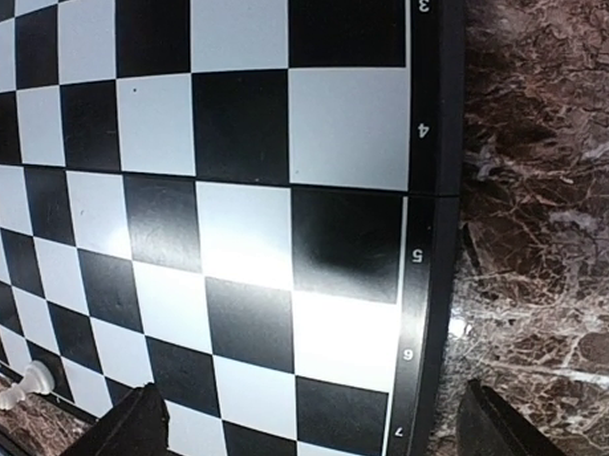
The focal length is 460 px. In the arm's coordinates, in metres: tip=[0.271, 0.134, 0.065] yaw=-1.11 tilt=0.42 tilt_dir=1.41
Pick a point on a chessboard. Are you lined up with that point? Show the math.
Chessboard: at (197, 66)
Where the gripper would land: (357, 334)
Gap right in the image ≈ -0.049 m
Gap up in the image ≈ 0.078 m
Image right, in the arm's axes = (cos(yaw), sin(yaw)) = (cos(-1.11), sin(-1.11)) = (0.445, -0.896)
Image up, in the arm's axes = (-sin(yaw), cos(yaw)) = (0.896, 0.445)
Move = gap right * image right + gap up * image up = -0.049 * (0.445, -0.896) + 0.078 * (0.896, 0.445) = (0.048, 0.079) m
Goal = tip + move = (0.271, 0.134) + (0.048, 0.079) = (0.319, 0.213) m
Distance to move = sqrt(0.048^2 + 0.079^2) = 0.092 m
Lined up (within 0.02 m)? 0.092 >= 0.02, so no
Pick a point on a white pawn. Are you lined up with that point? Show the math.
White pawn: at (37, 381)
Where the gripper would land: (357, 334)
Gap right in the image ≈ -0.164 m
Gap up in the image ≈ -0.067 m
Image right, in the arm's axes = (cos(yaw), sin(yaw)) = (cos(-1.11), sin(-1.11)) = (0.445, -0.896)
Image up, in the arm's axes = (-sin(yaw), cos(yaw)) = (0.896, 0.445)
Move = gap right * image right + gap up * image up = -0.164 * (0.445, -0.896) + (-0.067) * (0.896, 0.445) = (-0.133, 0.117) m
Goal = tip + move = (0.271, 0.134) + (-0.133, 0.117) = (0.138, 0.251) m
Distance to move = sqrt((-0.133)^2 + 0.117^2) = 0.177 m
Lined up (within 0.02 m)? 0.177 >= 0.02, so no
